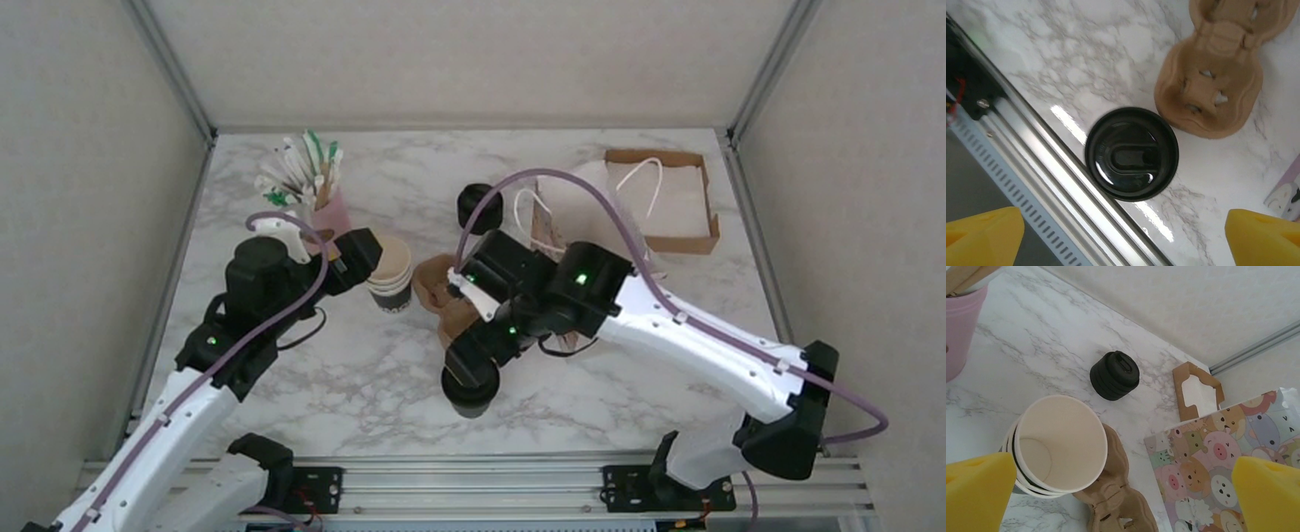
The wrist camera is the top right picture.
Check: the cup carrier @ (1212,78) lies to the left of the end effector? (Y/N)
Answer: N
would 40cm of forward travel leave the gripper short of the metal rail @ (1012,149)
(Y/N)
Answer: N
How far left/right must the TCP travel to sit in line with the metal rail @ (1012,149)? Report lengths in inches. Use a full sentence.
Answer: Centering the tool tip on the metal rail @ (1012,149) calls for a sideways translation of 7.1in to the left.
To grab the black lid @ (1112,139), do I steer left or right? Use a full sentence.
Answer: The black lid @ (1112,139) is positioned to the gripper's left.
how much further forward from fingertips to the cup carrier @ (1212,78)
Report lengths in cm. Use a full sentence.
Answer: Only counting the approach direction, the cup carrier @ (1212,78) is forward of the fingertip plane by 20.8cm.
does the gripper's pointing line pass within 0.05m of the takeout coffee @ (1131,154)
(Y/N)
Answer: Y
